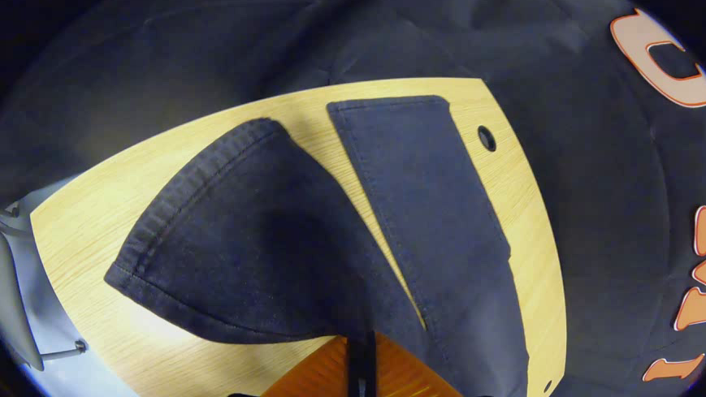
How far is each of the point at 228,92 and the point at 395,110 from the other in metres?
0.542

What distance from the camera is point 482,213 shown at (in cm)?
36.9

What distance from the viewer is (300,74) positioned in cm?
70.8

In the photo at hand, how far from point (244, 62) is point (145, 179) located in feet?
1.697

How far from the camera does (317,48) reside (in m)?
0.610

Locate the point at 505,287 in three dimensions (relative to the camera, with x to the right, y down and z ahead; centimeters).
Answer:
(25.8, 16.4, 35.9)

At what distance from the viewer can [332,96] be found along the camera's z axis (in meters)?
0.291

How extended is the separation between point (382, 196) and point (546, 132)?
544mm

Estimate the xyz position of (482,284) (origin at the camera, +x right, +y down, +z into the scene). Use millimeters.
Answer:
(191, 140, 329)

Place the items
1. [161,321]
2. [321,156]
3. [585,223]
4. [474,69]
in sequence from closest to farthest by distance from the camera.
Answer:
[161,321] → [321,156] → [585,223] → [474,69]

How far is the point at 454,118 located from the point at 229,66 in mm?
536

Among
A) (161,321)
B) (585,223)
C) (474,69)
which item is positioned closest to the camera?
(161,321)

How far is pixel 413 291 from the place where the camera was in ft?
0.875

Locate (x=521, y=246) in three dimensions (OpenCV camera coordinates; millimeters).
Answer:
(330, 98, 425)

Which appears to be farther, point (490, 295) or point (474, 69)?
point (474, 69)

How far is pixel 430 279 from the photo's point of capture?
0.284 metres

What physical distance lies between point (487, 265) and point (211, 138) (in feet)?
1.331

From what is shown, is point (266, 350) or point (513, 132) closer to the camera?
point (266, 350)

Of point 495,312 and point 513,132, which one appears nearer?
point 495,312

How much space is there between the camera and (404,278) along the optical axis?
26.7cm

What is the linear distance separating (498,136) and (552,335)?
24.42 inches

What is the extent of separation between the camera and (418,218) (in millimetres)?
301

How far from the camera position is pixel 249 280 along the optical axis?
18.1 centimetres
